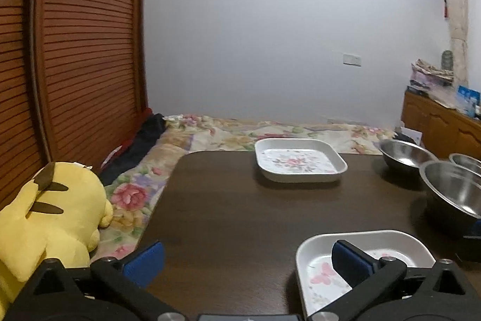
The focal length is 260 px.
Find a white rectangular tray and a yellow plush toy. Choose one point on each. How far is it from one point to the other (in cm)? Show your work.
White rectangular tray: pixel (283, 159), depth ≈ 45.0 cm
Yellow plush toy: pixel (55, 215), depth ≈ 44.4 cm
Offset in the image plane ≈ 49.3 cm
Depth offset = 45.0 - 44.4 = 0.6 cm
Straight-line distance = sqrt(offset in the image plane^2 + depth offset^2) = sqrt(49.3^2 + 0.6^2) = 49.3 cm
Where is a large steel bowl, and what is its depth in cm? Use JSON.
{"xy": [404, 152], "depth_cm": 45.7}
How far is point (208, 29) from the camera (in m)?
1.80
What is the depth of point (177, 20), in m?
1.75
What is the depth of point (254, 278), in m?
0.23
